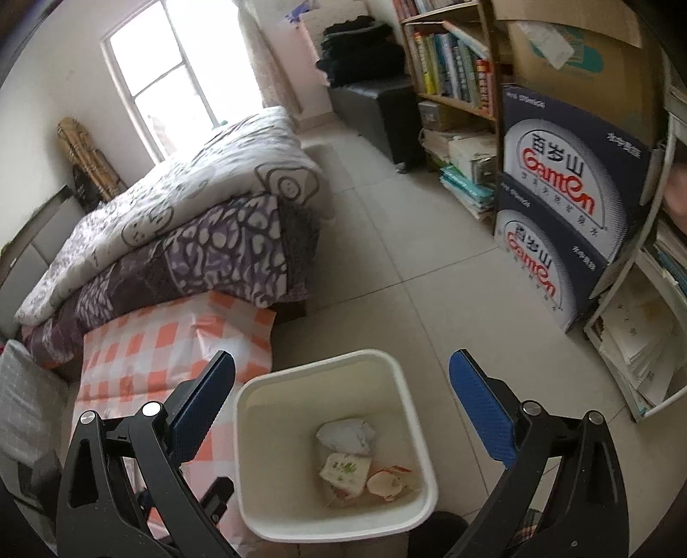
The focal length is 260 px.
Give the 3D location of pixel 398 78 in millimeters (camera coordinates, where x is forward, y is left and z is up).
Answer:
(1008, -271, 1003)

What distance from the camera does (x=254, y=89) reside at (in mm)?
1816

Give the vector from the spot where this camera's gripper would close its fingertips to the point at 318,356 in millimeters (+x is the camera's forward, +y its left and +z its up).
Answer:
(498, 62, -147)

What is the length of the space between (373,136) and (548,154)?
3.168ft

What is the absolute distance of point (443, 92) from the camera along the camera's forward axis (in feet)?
2.270

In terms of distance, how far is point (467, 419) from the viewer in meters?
0.435

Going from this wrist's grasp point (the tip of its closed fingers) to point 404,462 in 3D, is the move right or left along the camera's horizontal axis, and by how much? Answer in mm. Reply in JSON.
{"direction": "right", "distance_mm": 108}

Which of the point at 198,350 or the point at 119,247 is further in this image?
the point at 119,247

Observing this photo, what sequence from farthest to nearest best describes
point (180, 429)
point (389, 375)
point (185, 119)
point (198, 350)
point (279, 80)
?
point (185, 119) > point (279, 80) > point (198, 350) > point (389, 375) > point (180, 429)

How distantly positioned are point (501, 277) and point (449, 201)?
39.0 centimetres

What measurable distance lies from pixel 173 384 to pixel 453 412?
52.4 centimetres

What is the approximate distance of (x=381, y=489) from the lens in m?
0.332

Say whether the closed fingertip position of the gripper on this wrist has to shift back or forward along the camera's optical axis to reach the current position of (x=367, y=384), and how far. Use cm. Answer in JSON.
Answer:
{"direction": "forward", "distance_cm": 22.9}

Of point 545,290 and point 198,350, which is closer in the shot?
point 198,350

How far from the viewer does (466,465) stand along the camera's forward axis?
0.374m

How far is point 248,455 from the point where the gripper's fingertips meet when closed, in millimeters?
269

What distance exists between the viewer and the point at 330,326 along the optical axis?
0.678m

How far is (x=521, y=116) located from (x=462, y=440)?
668mm

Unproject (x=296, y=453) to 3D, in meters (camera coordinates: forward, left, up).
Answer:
(0.390, 0.083, -0.303)

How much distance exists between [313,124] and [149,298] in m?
2.158

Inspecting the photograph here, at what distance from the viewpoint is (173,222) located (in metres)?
0.515

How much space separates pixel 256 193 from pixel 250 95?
211.3cm

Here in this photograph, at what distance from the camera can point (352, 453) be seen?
410 millimetres

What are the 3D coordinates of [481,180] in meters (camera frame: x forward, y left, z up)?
(0.644, -0.392, 0.289)

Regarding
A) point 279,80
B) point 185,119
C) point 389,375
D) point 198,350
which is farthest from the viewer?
point 185,119

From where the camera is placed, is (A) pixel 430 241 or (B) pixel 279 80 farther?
(B) pixel 279 80

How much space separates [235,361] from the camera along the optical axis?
377 mm
